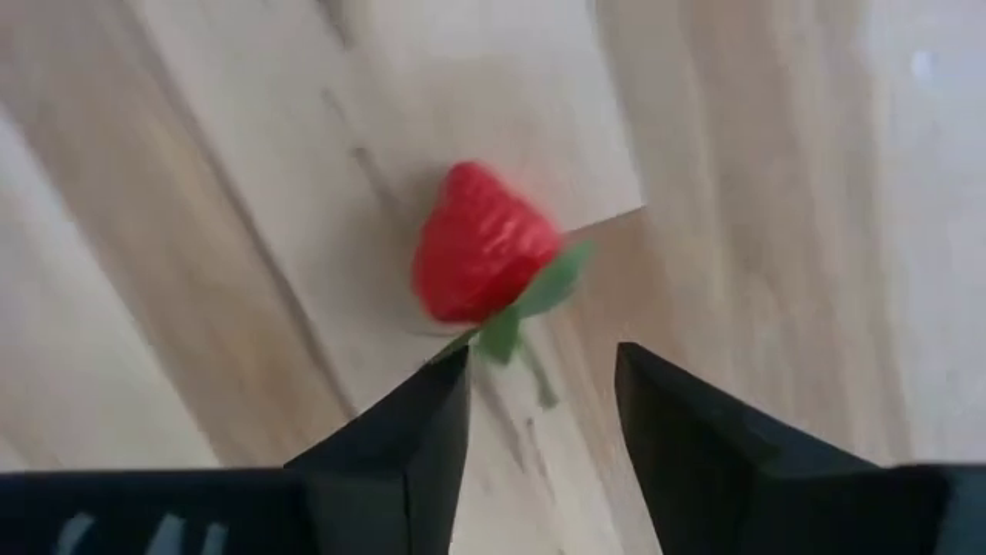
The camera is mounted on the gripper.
Let's figure out how wide the red strawberry is. Measure in inches. Return JSON. -> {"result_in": 1.2}
How much distance separates the camera from the red strawberry (inches)? Return JSON. -> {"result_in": 4.2}
